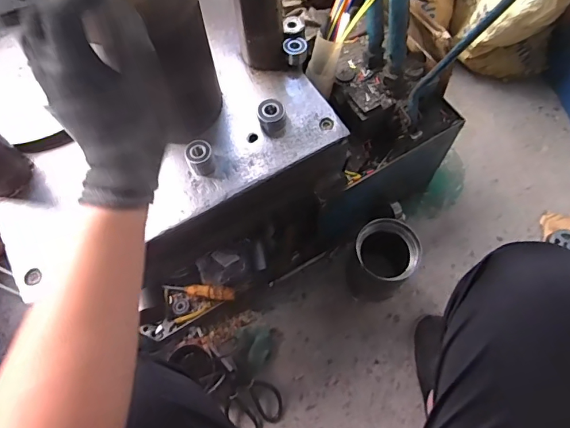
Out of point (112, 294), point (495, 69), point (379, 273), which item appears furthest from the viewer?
point (495, 69)

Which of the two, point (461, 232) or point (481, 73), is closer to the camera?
point (461, 232)

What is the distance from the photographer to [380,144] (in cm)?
80.3

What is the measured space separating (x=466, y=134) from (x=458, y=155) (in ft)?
0.207

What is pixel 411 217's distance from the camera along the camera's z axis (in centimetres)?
103.3

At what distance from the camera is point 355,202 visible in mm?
937

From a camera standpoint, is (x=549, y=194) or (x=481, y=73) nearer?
(x=549, y=194)

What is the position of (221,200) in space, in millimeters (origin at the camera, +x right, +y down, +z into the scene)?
(-82, -18, 557)

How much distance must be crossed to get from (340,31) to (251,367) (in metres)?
0.649

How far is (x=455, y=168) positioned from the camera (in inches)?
42.52

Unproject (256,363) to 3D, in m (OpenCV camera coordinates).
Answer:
(-0.058, 0.301, 0.891)

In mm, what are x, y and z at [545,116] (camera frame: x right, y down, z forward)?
(686, -258, 1149)

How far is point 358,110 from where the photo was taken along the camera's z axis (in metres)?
0.722

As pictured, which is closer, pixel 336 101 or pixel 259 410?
pixel 336 101

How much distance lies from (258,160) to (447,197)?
62.7 cm

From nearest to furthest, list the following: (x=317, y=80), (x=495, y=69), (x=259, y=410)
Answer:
1. (x=317, y=80)
2. (x=259, y=410)
3. (x=495, y=69)

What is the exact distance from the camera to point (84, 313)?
317 mm

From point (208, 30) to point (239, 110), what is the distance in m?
0.169

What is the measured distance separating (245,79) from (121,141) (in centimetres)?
35.5

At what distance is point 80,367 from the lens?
311 millimetres

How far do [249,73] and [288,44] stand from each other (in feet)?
0.236

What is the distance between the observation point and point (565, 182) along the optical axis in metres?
1.079

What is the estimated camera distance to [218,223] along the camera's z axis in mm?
950
